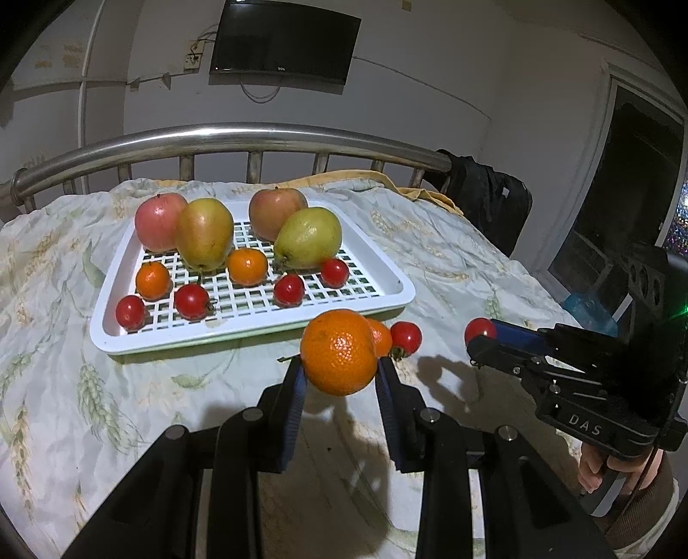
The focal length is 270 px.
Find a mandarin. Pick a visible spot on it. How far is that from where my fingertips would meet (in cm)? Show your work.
Where the fingertips would meet: pixel (339, 365), depth ≈ 13.1 cm
Mandarin: pixel (339, 351), depth ≈ 10.1 cm
Ahead = object depth − fingertip depth = 10.1 − 13.1 = -3.0 cm
Right of the fingertips ≈ 0.0 cm
Down from the fingertips ≈ -1.3 cm
Total distance = √(ahead² + right² + down²) = √((-3.0)² + 0.0² + (-1.3)²) = 3.3 cm
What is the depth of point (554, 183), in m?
1.359
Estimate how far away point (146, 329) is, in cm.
18.8
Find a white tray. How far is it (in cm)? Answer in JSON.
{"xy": [389, 280], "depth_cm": 29.8}
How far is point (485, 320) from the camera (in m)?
0.168
